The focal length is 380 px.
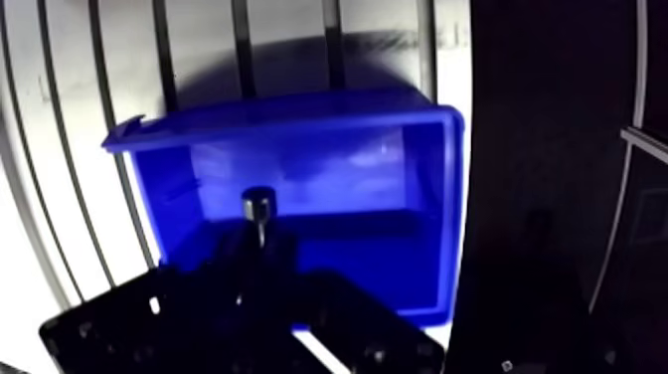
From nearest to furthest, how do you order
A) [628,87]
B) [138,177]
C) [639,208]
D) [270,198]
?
[270,198], [138,177], [628,87], [639,208]

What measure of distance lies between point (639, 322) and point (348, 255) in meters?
2.082

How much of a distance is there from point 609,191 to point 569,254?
297 mm

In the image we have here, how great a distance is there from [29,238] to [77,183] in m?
0.090

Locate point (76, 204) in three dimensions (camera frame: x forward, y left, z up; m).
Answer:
(0.249, 0.198, -0.006)

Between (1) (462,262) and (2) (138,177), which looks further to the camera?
(1) (462,262)

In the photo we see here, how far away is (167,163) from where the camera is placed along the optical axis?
206mm

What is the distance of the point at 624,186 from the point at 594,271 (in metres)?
0.387

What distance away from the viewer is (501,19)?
0.951m

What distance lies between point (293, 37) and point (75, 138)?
171 mm

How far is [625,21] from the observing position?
89.7 centimetres

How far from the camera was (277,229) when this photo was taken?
0.558ft

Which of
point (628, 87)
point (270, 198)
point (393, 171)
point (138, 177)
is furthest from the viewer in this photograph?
point (628, 87)

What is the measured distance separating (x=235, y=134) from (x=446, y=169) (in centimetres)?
8.3

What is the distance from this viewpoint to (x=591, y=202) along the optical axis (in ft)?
3.880

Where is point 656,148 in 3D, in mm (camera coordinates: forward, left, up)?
(939, -1117, 166)

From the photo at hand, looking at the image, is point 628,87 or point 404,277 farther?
point 628,87

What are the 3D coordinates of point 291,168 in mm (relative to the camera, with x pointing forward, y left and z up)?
(223, 22, 17)

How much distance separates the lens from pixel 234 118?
0.160m

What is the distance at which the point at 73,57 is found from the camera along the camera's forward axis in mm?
200

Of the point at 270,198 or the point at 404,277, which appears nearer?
the point at 270,198

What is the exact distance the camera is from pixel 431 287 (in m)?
0.180

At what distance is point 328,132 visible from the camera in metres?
0.212
